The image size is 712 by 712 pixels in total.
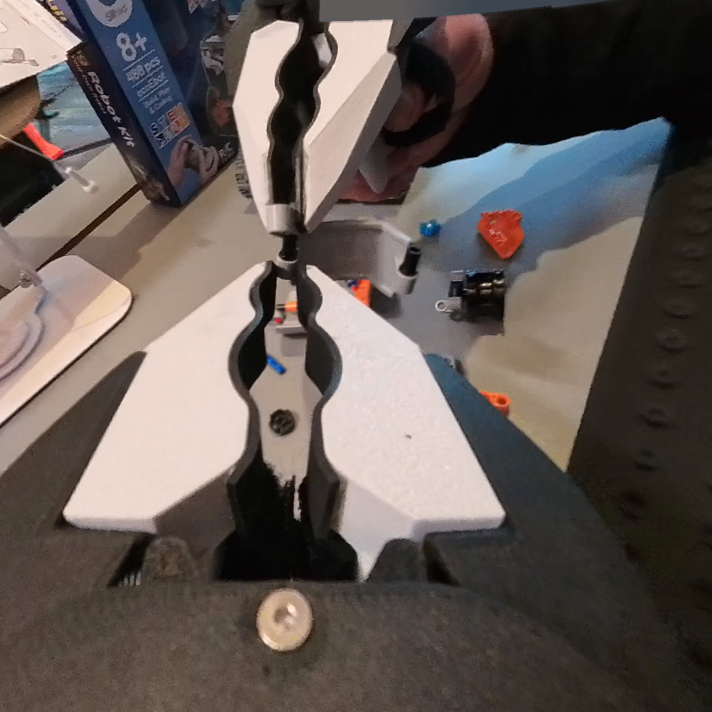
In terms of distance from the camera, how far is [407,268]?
0.488 ft

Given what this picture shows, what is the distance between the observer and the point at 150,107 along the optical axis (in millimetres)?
373

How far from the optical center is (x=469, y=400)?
0.289ft

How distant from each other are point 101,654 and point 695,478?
0.22 metres

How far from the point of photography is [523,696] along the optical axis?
5.1 centimetres

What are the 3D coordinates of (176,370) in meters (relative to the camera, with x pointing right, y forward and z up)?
(-0.037, 0.085, -0.002)

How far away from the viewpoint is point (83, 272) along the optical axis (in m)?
0.41

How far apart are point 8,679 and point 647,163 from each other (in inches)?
16.80

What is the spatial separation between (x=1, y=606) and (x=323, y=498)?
4.5 cm

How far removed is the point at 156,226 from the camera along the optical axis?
43.7 centimetres

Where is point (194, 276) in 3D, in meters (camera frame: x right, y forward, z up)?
(-0.148, 0.375, 0.074)

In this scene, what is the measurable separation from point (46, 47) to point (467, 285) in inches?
14.03

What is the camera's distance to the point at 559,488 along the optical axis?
0.248 ft

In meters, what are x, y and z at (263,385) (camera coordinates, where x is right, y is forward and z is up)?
(-0.065, 0.292, -0.017)

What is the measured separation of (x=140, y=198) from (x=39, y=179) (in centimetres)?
114.4

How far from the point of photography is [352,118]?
5.35 inches

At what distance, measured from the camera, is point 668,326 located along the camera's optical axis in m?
0.24
